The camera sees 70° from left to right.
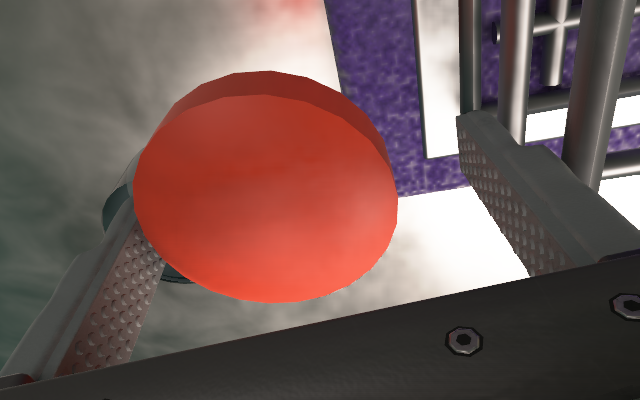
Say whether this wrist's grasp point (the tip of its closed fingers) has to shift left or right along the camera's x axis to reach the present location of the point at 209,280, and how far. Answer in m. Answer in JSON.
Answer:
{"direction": "left", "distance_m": 0.027}

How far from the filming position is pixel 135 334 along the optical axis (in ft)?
0.40

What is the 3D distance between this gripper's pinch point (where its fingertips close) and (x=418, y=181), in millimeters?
111

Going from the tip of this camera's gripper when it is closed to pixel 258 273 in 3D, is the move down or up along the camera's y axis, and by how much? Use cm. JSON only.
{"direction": "down", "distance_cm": 2.7}

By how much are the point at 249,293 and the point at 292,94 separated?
61mm

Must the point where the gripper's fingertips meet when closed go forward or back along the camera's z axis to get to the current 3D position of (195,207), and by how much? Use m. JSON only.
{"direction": "back", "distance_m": 0.041}

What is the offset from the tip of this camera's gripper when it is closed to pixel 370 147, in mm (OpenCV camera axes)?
(16, -6, -45)

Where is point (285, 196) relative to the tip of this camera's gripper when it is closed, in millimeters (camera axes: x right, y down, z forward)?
(-4, 6, -43)

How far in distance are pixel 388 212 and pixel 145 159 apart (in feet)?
0.20

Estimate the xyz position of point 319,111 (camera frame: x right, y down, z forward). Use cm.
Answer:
(0.0, -2.0, 10.2)

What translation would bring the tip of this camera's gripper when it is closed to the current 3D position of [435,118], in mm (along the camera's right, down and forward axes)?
(61, -33, 69)

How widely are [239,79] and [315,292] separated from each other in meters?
0.06

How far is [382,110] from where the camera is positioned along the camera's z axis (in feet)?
0.73

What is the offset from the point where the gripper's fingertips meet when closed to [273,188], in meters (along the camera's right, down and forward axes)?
(-0.007, 0.004, -0.045)

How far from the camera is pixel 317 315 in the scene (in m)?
0.34

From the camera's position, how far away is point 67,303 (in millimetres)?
108

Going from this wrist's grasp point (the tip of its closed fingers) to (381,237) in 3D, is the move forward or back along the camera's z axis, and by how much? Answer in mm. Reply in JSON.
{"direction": "back", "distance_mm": 30}

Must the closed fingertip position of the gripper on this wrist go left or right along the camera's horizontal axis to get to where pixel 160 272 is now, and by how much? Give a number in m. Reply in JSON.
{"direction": "left", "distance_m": 0.046}

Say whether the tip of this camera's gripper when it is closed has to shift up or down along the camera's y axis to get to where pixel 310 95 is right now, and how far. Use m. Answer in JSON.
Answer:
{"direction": "up", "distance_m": 0.017}

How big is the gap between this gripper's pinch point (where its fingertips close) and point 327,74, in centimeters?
9.4
